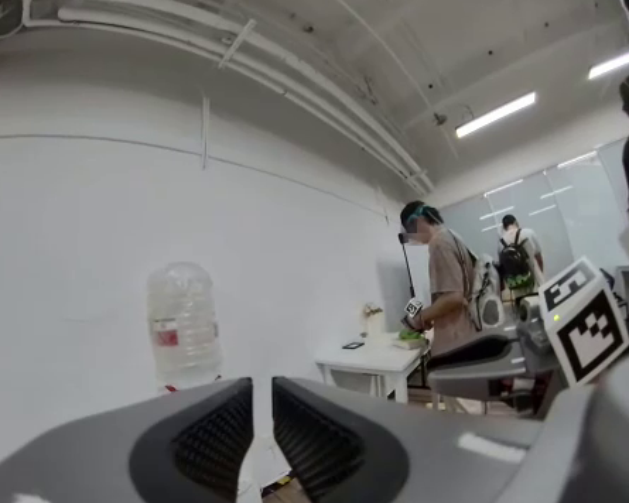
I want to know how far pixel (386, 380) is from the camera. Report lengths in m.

1.70 meters

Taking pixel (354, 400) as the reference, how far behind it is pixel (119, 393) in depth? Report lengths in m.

0.41 meters

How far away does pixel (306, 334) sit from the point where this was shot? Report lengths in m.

1.29 meters

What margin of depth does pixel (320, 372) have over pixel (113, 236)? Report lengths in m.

0.62 meters

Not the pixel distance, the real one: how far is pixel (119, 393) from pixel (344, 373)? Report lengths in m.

1.39 meters

